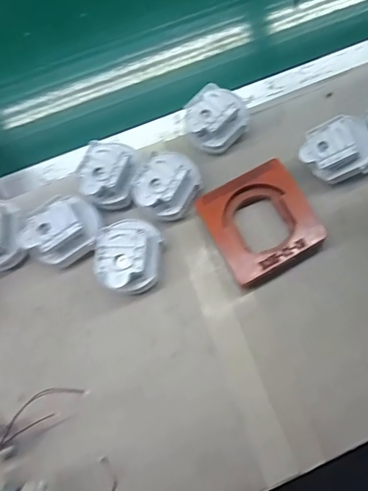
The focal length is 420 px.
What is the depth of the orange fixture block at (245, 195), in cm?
42.5
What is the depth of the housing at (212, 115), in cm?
46.0
